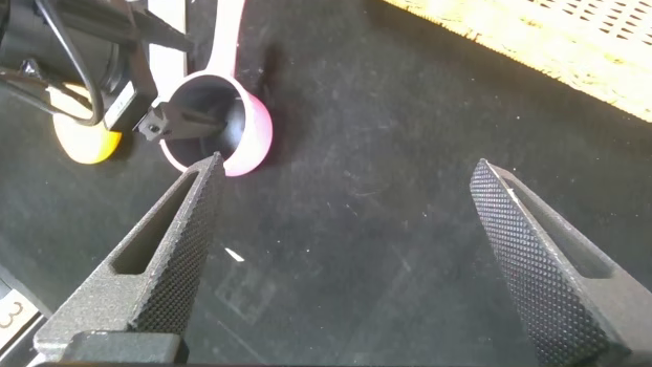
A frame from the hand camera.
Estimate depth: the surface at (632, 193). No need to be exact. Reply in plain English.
The range from the camera to the surface at (632, 193) is 245 millimetres.

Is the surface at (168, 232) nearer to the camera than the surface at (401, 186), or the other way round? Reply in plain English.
Between the surface at (401, 186) and the surface at (168, 232), the one more in the foreground is the surface at (168, 232).

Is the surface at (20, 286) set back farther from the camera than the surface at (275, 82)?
Yes.

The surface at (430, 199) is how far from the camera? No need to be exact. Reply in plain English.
The surface at (430, 199) is at a depth of 282 millimetres.

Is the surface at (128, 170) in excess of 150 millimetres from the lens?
Yes.

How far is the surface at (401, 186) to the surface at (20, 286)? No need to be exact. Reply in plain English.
The straight-line distance between the surface at (401, 186) and the surface at (20, 286) is 466 millimetres.

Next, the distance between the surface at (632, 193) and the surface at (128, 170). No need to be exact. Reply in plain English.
The direct distance between the surface at (632, 193) and the surface at (128, 170) works out to 452 millimetres.

